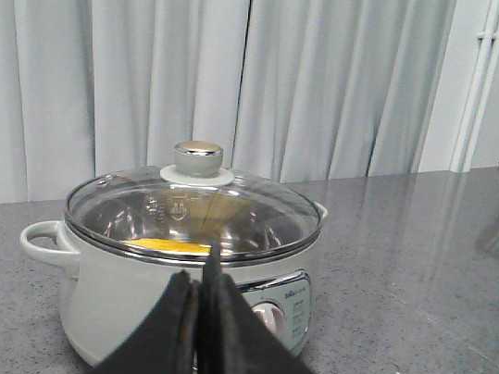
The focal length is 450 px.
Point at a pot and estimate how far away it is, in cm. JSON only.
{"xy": [104, 254], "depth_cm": 34.2}
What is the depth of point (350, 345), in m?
0.469
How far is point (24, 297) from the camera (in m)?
0.517
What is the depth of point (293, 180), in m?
1.043
